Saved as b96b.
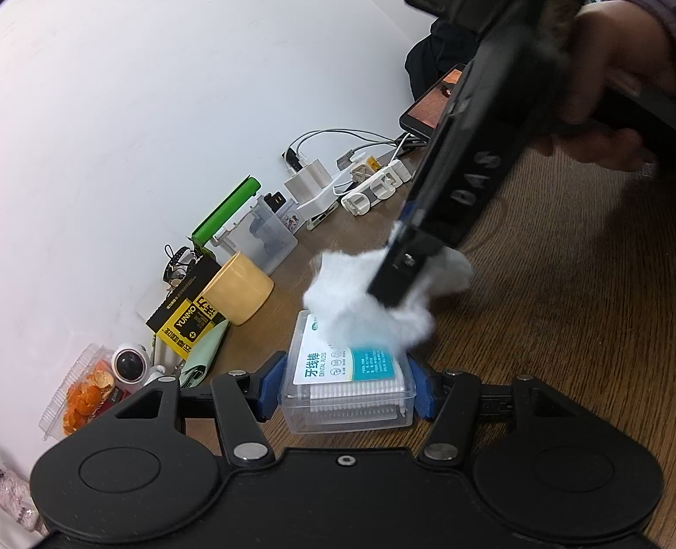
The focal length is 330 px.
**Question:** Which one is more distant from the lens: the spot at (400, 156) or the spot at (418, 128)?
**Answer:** Measured from the camera, the farther of the spot at (400, 156) and the spot at (418, 128) is the spot at (400, 156).

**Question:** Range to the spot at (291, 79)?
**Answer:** The picture puts the spot at (291, 79) at a depth of 797 mm.

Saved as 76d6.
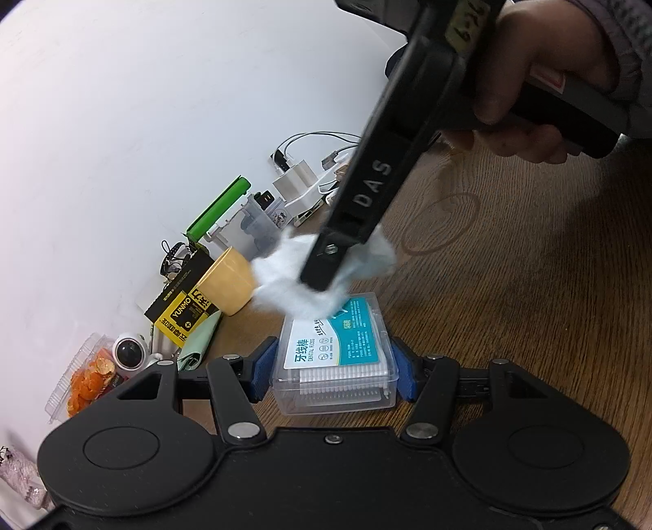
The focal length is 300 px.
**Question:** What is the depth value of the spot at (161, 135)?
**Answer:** The distance from the camera to the spot at (161, 135) is 627 mm.

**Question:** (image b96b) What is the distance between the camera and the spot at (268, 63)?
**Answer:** Looking through the camera, the spot at (268, 63) is about 760 mm away.

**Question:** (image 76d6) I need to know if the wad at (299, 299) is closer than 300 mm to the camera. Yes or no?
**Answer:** yes

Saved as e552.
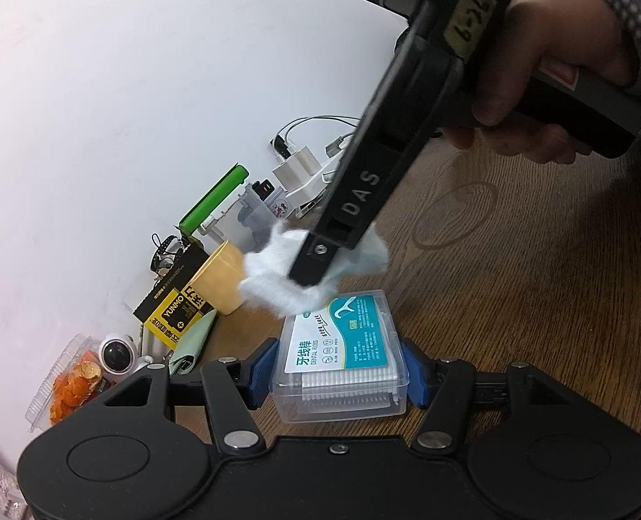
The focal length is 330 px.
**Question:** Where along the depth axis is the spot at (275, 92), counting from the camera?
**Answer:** From the viewpoint of this photo, the spot at (275, 92) is 803 mm away.

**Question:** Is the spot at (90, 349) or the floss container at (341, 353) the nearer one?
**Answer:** Of the floss container at (341, 353) and the spot at (90, 349), the one nearer the lens is the floss container at (341, 353).

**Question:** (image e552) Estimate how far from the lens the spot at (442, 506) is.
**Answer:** The depth of the spot at (442, 506) is 41 mm.

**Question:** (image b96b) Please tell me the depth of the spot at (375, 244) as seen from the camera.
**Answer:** The spot at (375, 244) has a depth from the camera of 335 mm.

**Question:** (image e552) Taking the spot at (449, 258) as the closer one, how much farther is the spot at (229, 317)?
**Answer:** The difference in camera distance, the spot at (229, 317) minus the spot at (449, 258), is 274 mm.

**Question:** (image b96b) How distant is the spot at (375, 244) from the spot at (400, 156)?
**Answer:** distance from the spot at (400, 156) to the spot at (375, 244) is roughly 291 mm

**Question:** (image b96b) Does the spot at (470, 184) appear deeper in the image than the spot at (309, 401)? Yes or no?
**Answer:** no

